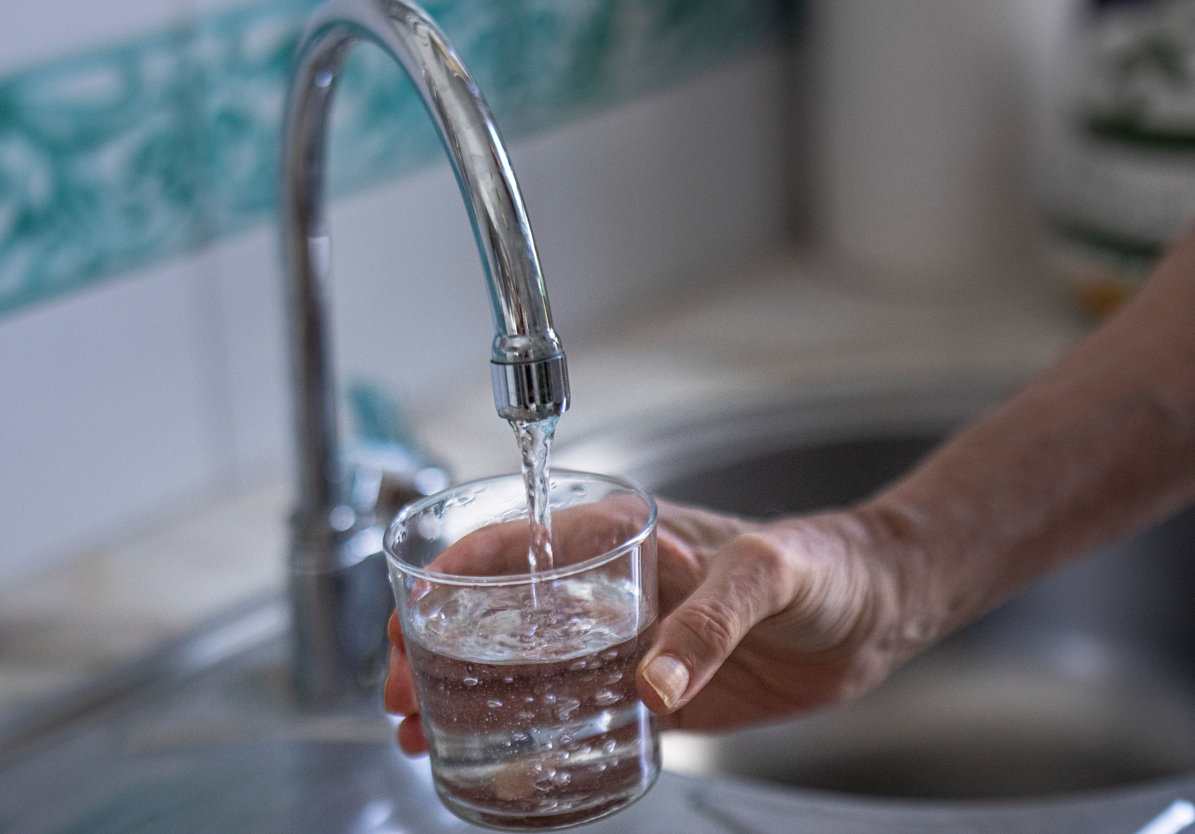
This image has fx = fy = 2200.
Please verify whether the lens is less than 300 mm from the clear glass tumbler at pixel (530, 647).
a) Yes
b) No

b

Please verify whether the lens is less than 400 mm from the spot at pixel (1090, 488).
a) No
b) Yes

a

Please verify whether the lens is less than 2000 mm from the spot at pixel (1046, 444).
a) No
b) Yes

b

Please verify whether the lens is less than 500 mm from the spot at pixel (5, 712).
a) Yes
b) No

b

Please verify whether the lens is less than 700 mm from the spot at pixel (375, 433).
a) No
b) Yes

a

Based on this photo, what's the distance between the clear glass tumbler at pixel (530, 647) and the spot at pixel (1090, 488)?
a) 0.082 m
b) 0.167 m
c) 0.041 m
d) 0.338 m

d

